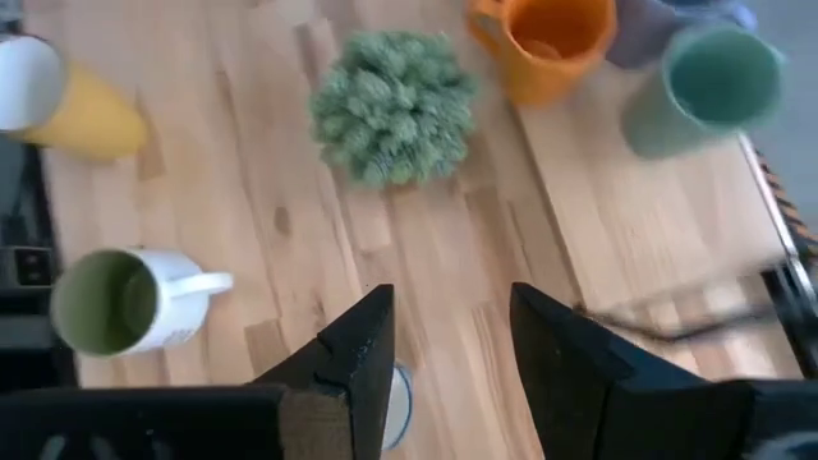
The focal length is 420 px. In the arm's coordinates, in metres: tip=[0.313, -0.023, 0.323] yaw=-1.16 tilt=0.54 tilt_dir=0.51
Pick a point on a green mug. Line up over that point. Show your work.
Green mug: pixel (711, 91)
Spot straight below the gripper: (445, 305)
Error right in the picture ≈ 0.231 m
Error up in the picture ≈ 0.182 m
Picture right, in the arm's axes = (cos(yaw), sin(yaw)) = (cos(-1.16), sin(-1.16)) = (0.399, -0.917)
Picture up, in the arm's axes = (-sin(yaw), cos(yaw)) = (0.917, 0.399)
Move = error right × picture right + error up × picture up = 0.231 × (0.399, -0.917) + 0.182 × (0.917, 0.399) = (0.259, -0.139) m
New position = tip + move = (0.313, -0.023) + (0.259, -0.139) = (0.572, -0.162) m
Length of the move = √(0.259² + (-0.139)²) = 0.294 m
Already lined up (within 0.02 m)? 0.294 ≥ 0.02, so no
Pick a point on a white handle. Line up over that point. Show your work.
White handle: pixel (208, 283)
Spot straight below the gripper: (445, 305)
Error right in the picture ≈ -0.215 m
Error up in the picture ≈ 0.017 m
Picture right, in the arm's axes = (cos(yaw), sin(yaw)) = (cos(-1.16), sin(-1.16)) = (0.399, -0.917)
Picture up, in the arm's axes = (-sin(yaw), cos(yaw)) = (0.917, 0.399)
Move = error right × picture right + error up × picture up = -0.215 × (0.399, -0.917) + 0.017 × (0.917, 0.399) = (-0.070, 0.204) m
New position = tip + move = (0.313, -0.023) + (-0.070, 0.204) = (0.243, 0.181) m
Length of the move = √((-0.070)² + 0.204²) = 0.216 m
Already lined up (within 0.02 m)? 0.216 ≥ 0.02, so no
